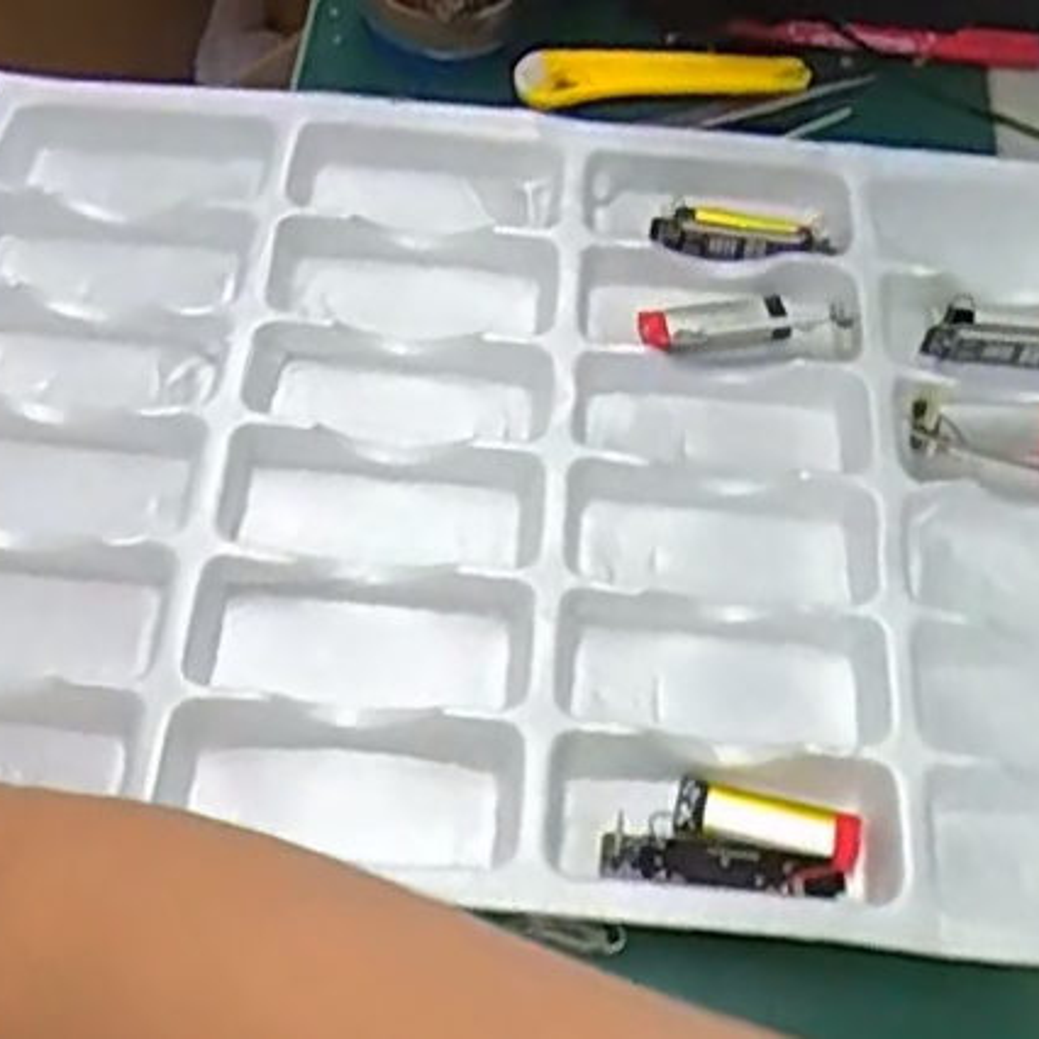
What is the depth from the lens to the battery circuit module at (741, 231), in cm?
52.5
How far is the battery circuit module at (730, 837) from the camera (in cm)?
40.5
